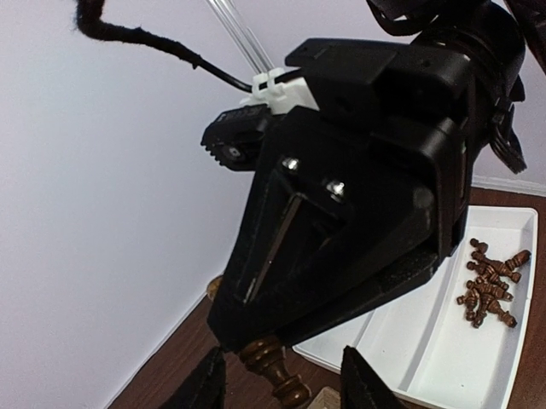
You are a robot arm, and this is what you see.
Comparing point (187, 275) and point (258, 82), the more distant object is point (187, 275).
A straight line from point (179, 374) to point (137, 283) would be 21 cm long.
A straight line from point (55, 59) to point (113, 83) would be 13 cm long.
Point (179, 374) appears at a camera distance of 46 cm.
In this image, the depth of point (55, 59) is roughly 37 cm.
